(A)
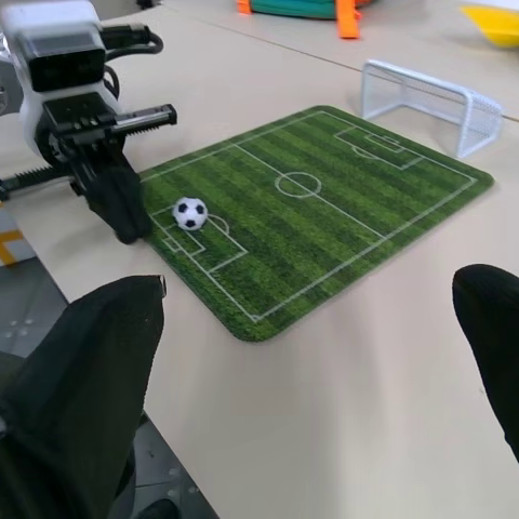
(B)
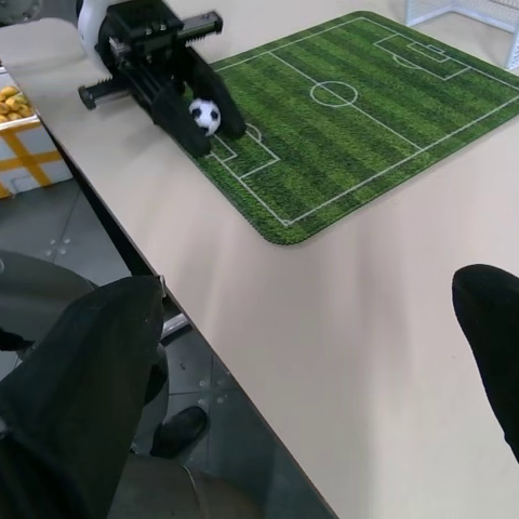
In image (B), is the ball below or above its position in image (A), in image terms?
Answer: Above.
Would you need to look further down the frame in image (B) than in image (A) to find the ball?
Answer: No.
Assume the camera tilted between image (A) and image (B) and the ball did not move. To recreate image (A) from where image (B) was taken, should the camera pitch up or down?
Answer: Up.
